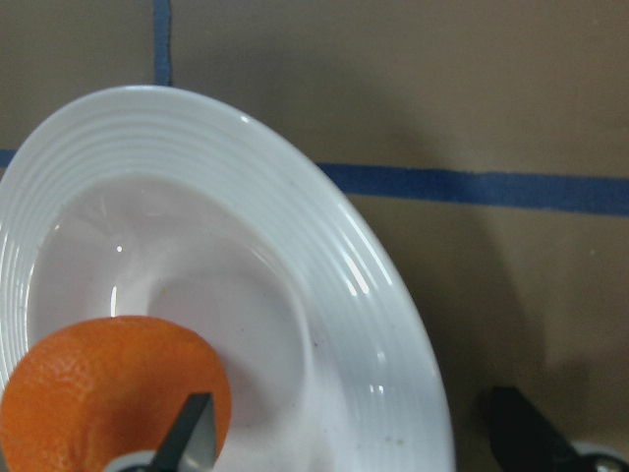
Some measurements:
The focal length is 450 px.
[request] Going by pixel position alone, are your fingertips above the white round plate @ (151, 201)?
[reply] no
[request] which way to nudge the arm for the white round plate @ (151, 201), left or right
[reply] left
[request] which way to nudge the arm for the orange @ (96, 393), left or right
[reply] left
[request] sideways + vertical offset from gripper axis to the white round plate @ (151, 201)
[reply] 0.074 m left, then 0.071 m up
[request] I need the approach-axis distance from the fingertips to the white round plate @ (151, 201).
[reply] around 0.017 m
